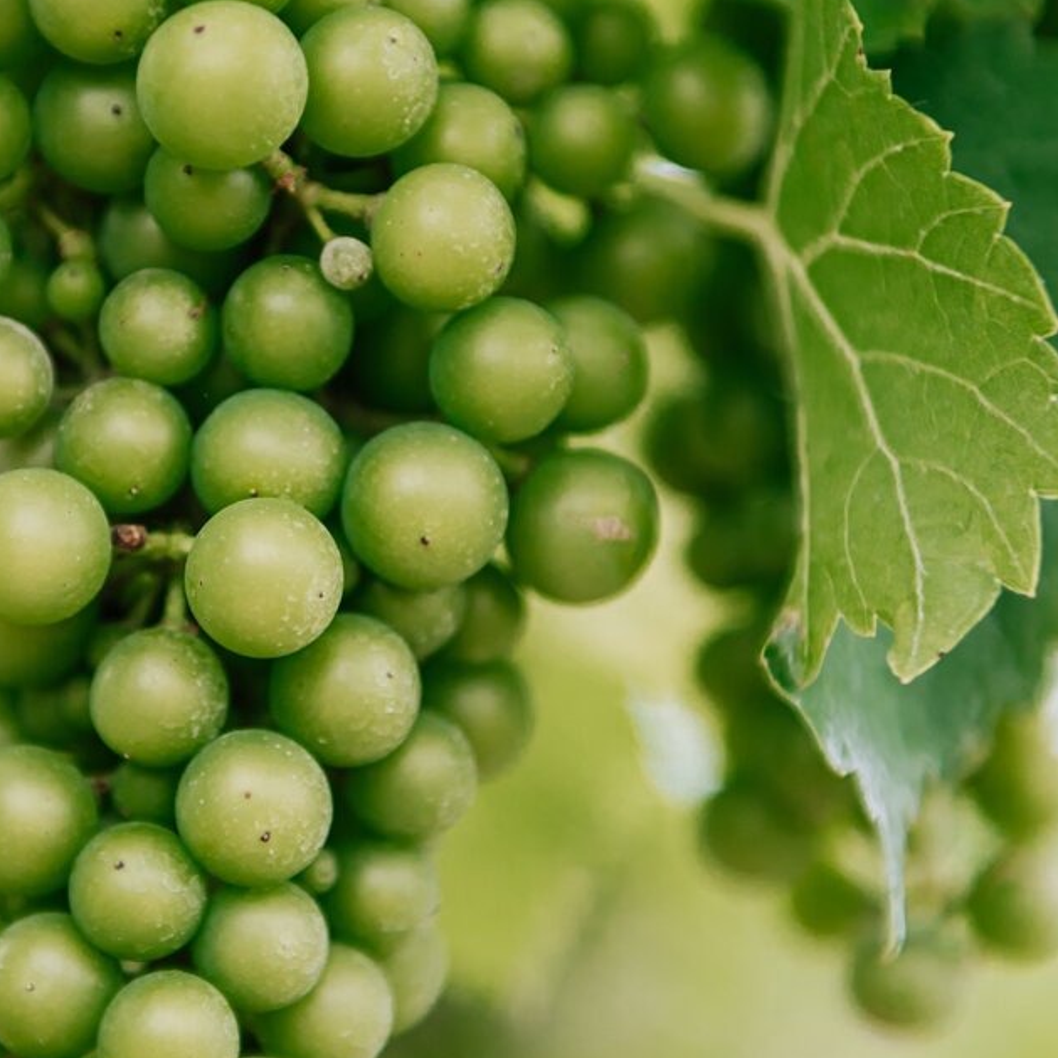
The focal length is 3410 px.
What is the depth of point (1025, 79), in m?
0.292
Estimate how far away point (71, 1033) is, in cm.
24.6
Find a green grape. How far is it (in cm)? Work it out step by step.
Location: (423, 505)
Opposite edges: (392, 426), (453, 579)
Apparent span = √((453 − 392)² + (579 − 426)²) = 165 px
Physical span ≈ 1.2 cm
Distance = focal length × physical span / apparent span = 3410 × 1.2 / 165 = 24.8 cm
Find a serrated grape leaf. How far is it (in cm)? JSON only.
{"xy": [902, 359], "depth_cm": 26.0}
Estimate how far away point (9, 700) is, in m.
0.272
